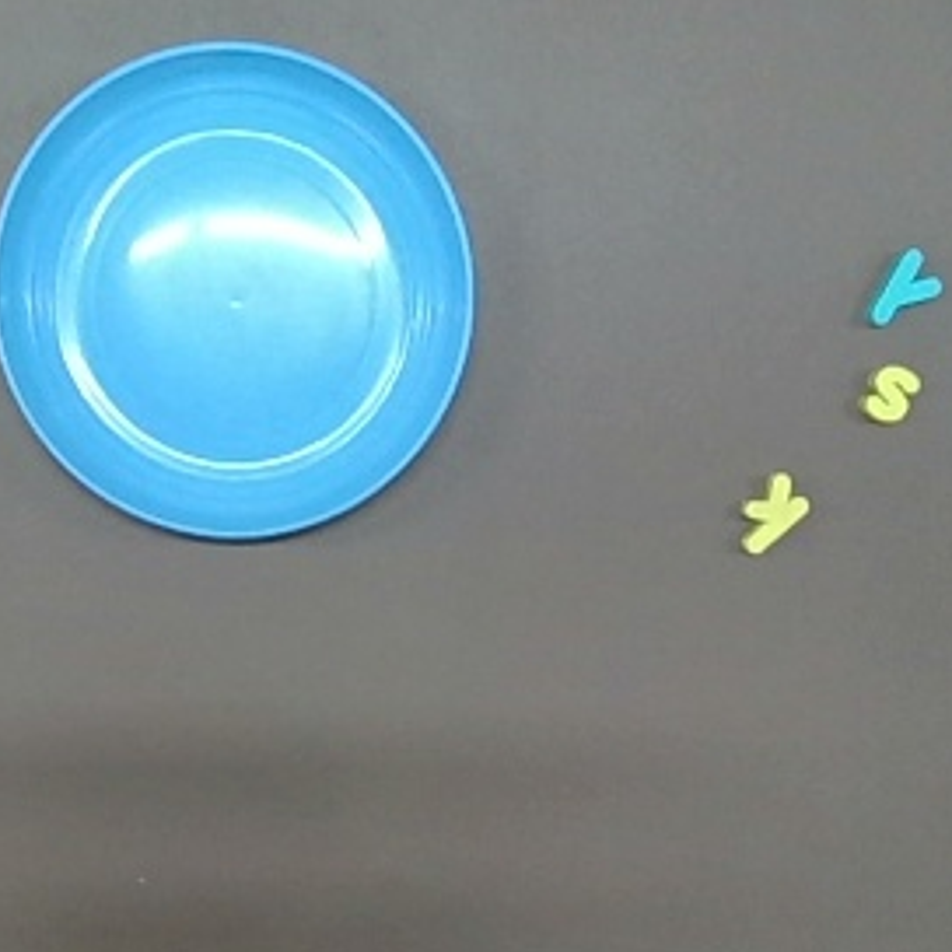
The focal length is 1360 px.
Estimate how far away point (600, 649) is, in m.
0.614
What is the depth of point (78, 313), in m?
0.568
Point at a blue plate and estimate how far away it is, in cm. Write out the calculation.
Position in the image: (232, 285)
Edge pixels: (231, 43), (231, 537)
Apparent size = 537 − 43 = 494 px
True size ≈ 19.9 cm
Depth = focal length × true size ÷ apparent size = 1360 × 19.9 ÷ 494 = 54.8 cm
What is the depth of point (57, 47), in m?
0.558
